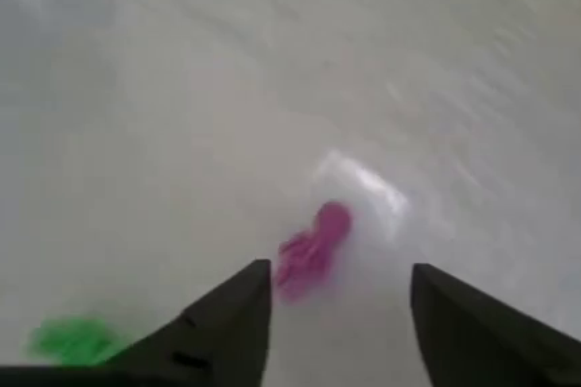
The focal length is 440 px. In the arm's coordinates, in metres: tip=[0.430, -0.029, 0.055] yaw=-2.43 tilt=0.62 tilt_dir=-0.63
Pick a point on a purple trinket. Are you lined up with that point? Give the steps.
Purple trinket: pixel (313, 252)
Spot straight below the gripper: (353, 289)
Gap right in the picture ≈ -0.014 m
Gap up in the picture ≈ 0.013 m
Picture right, in the arm's axes = (cos(yaw), sin(yaw)) = (cos(-2.43), sin(-2.43)) = (-0.757, -0.653)
Picture up, in the arm's axes = (-sin(yaw), cos(yaw)) = (0.653, -0.757)
Move = gap right × picture right + gap up × picture up = -0.014 × (-0.757, -0.653) + 0.013 × (0.653, -0.757) = (0.019, -0.001) m
Goal = tip + move = (0.430, -0.029) + (0.019, -0.001) = (0.449, -0.030) m
Length of the move = √(0.019² + (-0.001)²) = 0.019 m
Lined up (within 0.02 m)? 0.019 < 0.02, so yes
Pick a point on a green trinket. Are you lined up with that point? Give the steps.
Green trinket: pixel (72, 339)
Spot straight below the gripper: (353, 289)
Gap right in the picture ≈ -0.093 m
Gap up in the picture ≈ -0.016 m
Picture right, in the arm's axes = (cos(yaw), sin(yaw)) = (cos(-2.43), sin(-2.43)) = (-0.757, -0.653)
Picture up, in the arm's axes = (-sin(yaw), cos(yaw)) = (0.653, -0.757)
Move = gap right × picture right + gap up × picture up = -0.093 × (-0.757, -0.653) + (-0.016) × (0.653, -0.757) = (0.060, 0.073) m
Goal = tip + move = (0.430, -0.029) + (0.060, 0.073) = (0.490, 0.044) m
Length of the move = √(0.060² + 0.073²) = 0.094 m
Lined up (within 0.02 m)? 0.094 ≥ 0.02, so no
